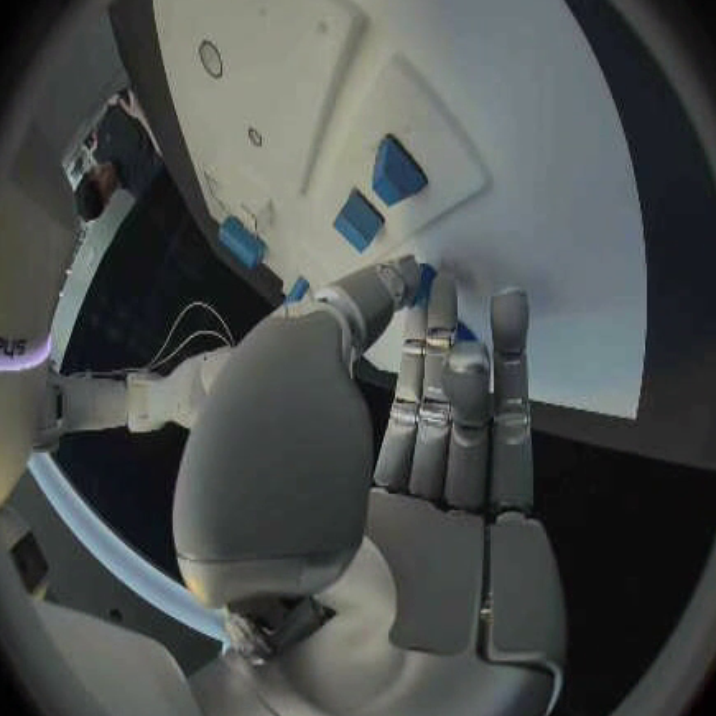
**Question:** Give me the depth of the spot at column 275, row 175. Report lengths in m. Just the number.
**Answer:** 0.132

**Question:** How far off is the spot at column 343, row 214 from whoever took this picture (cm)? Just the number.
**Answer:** 10.3

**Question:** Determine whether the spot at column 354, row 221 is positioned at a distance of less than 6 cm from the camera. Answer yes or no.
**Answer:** no

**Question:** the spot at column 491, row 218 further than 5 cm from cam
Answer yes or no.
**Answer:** yes

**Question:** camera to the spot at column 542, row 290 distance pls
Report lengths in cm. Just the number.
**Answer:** 8.7

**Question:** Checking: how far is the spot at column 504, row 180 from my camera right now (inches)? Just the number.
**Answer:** 2.5

